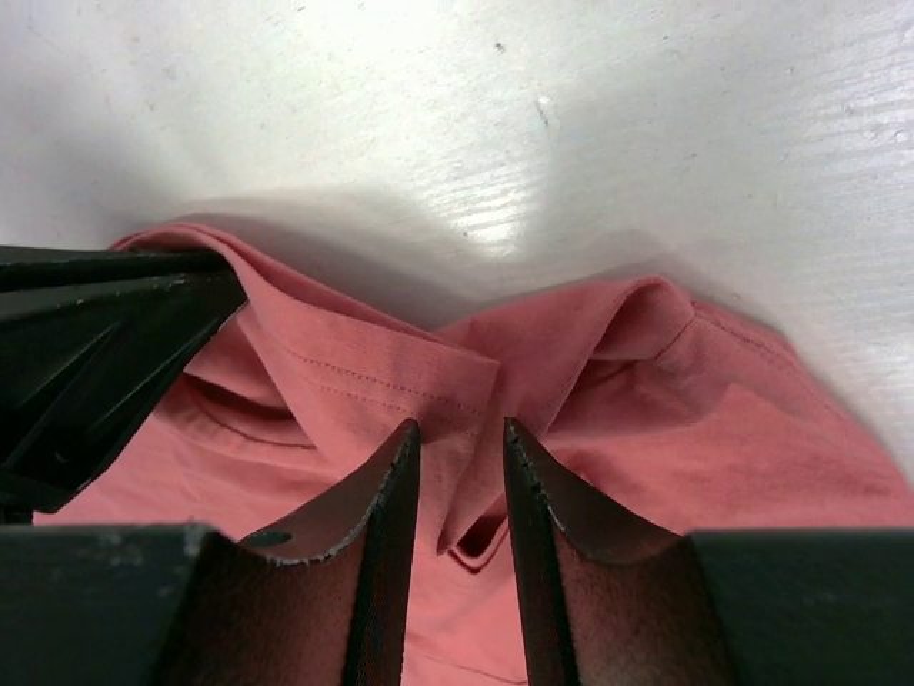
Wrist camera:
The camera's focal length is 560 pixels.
- hmm, the cloth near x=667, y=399... left of my hand or right? Use a full sentence.
- In the photo, the cloth is found to the right of the gripper.
